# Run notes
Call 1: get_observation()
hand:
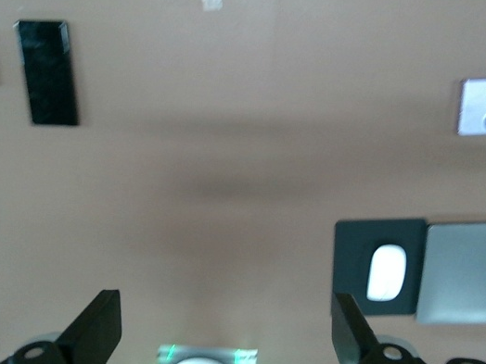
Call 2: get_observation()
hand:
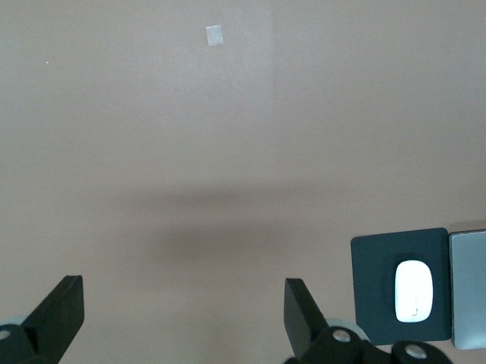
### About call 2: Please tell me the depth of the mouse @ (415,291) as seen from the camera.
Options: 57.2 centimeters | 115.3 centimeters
57.2 centimeters

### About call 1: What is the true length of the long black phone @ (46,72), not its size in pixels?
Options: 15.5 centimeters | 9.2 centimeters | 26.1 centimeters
15.5 centimeters

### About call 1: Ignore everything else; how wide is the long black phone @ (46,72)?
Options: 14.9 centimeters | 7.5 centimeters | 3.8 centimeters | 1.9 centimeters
7.5 centimeters

